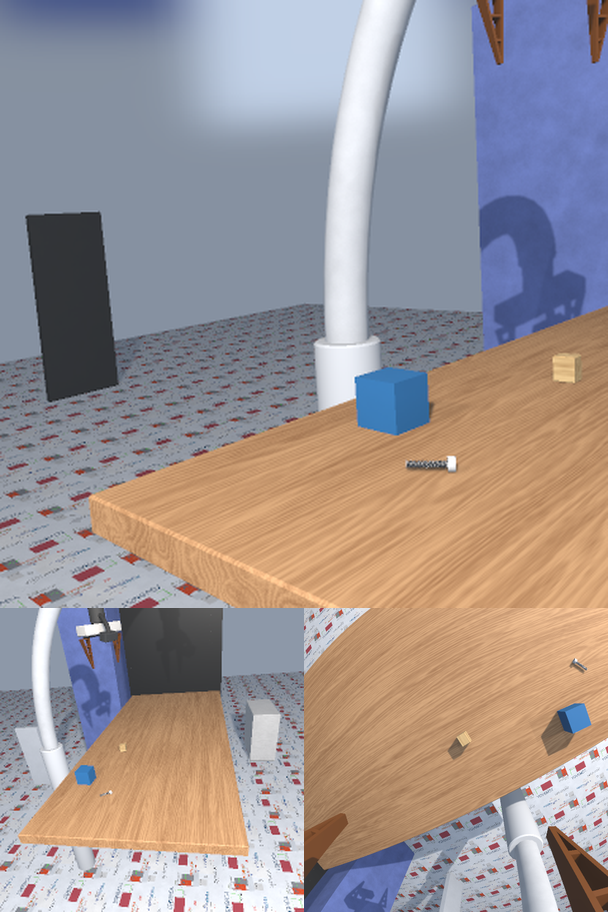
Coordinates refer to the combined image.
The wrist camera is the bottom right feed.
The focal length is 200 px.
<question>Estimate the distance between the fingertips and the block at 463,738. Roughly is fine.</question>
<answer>Distance is 29 cm.</answer>
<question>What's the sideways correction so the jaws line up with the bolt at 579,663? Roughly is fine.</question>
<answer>My estimate is 22 cm to the right.</answer>
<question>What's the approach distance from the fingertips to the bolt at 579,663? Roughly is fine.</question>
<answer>31 cm along the approach axis.</answer>
